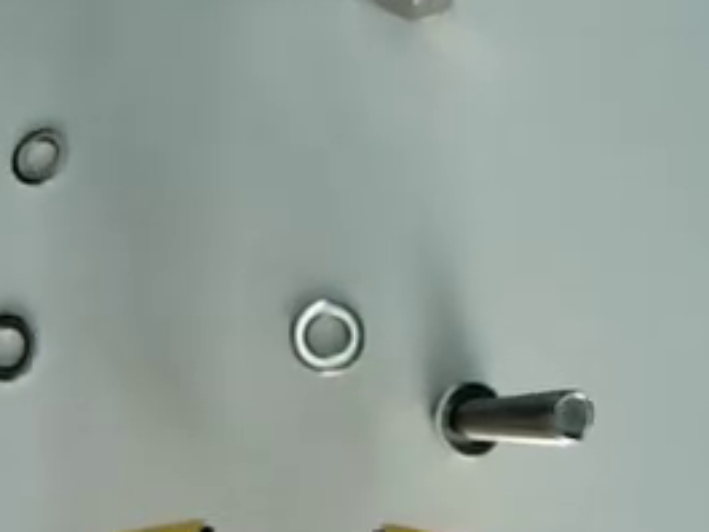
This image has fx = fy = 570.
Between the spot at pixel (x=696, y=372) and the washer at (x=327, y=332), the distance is 12 centimetres.
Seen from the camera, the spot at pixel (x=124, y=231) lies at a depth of 15 centimetres.
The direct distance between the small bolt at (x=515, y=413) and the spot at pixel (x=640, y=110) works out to 13 centimetres.
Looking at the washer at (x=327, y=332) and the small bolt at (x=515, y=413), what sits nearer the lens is the small bolt.
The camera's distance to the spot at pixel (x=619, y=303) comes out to 16 centimetres.
